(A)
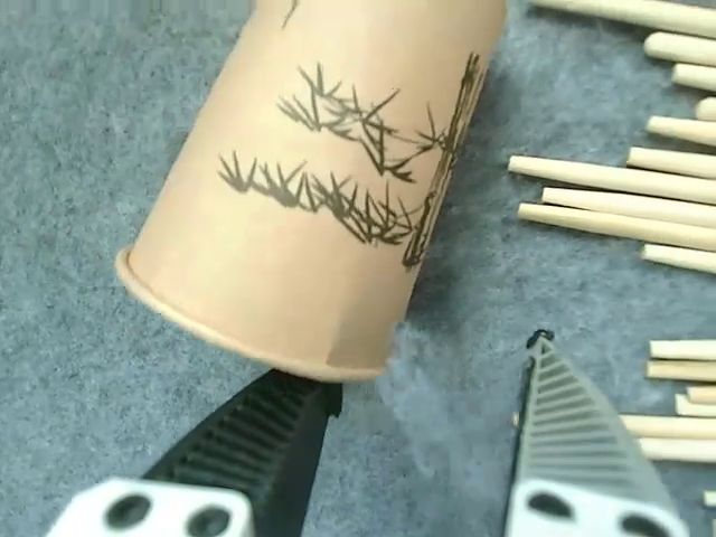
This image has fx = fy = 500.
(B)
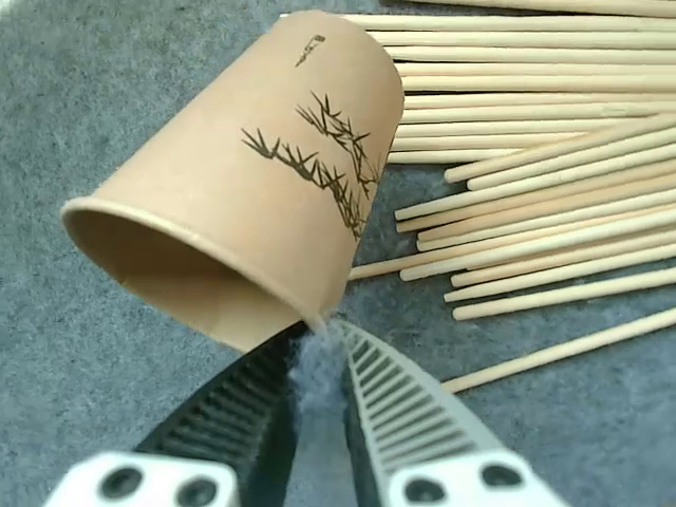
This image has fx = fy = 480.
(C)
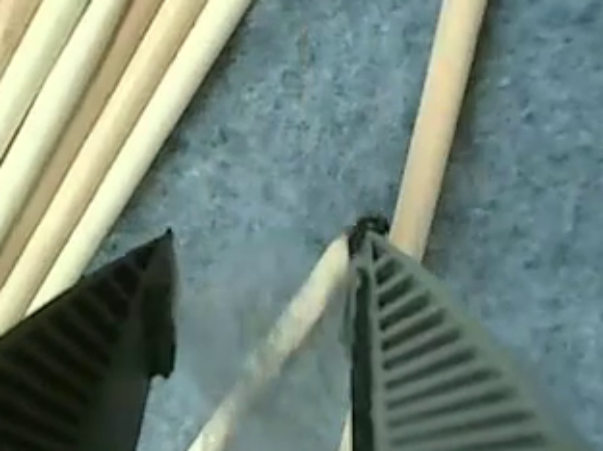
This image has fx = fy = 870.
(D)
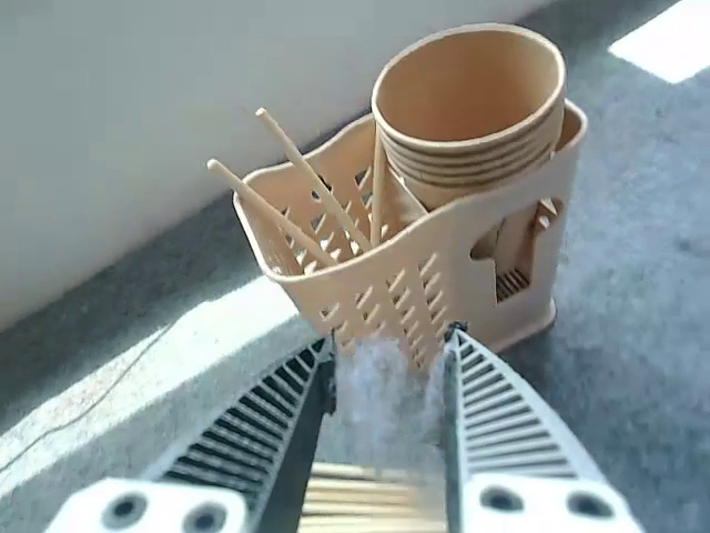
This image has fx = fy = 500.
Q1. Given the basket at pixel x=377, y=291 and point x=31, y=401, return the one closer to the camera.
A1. basket at pixel x=377, y=291

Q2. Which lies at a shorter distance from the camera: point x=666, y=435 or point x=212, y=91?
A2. point x=666, y=435

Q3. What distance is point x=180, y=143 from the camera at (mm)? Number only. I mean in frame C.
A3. 135

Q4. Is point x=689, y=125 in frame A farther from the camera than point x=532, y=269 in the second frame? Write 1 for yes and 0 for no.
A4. 0

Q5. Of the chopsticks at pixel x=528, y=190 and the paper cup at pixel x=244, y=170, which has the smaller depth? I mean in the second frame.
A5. paper cup

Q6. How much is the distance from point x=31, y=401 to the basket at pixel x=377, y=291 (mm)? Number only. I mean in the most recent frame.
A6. 337

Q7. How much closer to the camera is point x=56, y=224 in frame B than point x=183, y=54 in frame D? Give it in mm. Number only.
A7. 123

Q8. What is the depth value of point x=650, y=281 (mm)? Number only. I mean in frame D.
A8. 323

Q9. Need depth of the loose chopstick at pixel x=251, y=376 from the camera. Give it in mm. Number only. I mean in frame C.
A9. 161

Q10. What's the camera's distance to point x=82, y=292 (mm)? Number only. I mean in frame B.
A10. 274

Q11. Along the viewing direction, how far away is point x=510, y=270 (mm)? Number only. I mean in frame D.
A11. 273

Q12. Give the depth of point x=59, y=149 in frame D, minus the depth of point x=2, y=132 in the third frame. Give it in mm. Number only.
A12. 267

